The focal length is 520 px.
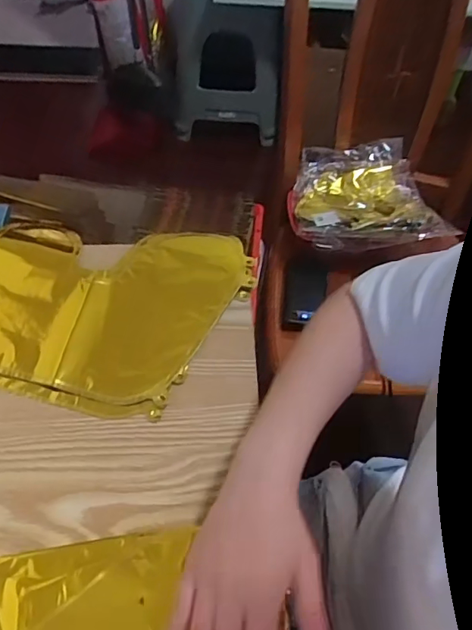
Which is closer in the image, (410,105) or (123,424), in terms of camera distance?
(123,424)

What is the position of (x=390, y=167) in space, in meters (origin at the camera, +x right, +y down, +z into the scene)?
(0.332, -0.317, 1.123)

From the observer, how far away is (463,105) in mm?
1220

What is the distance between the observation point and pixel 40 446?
0.44 meters

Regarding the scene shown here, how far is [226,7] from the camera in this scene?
5.763 ft

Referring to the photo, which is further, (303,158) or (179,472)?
(303,158)

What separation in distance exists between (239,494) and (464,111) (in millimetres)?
1187

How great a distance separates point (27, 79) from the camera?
7.704ft

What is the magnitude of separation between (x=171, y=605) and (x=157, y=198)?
0.78 metres

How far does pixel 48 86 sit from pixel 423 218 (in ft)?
6.67

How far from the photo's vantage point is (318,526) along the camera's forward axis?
1.813 feet

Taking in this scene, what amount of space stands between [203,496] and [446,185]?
969 mm

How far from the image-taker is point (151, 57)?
6.293 ft

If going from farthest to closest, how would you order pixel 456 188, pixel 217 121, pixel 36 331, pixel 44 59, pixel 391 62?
pixel 44 59
pixel 217 121
pixel 456 188
pixel 391 62
pixel 36 331

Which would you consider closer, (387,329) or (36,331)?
(387,329)

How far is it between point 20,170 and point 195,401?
240.3 centimetres

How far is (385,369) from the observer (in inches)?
17.36

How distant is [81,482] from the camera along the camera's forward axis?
1.394 feet

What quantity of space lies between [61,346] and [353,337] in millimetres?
267

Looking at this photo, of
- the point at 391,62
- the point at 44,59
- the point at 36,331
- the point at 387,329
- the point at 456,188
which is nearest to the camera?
the point at 387,329

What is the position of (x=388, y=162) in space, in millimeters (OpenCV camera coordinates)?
(328, -328, 1127)

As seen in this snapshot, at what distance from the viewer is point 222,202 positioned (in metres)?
1.04

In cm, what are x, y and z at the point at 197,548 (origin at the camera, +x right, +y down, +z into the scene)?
(-2.6, 15.8, 35.3)
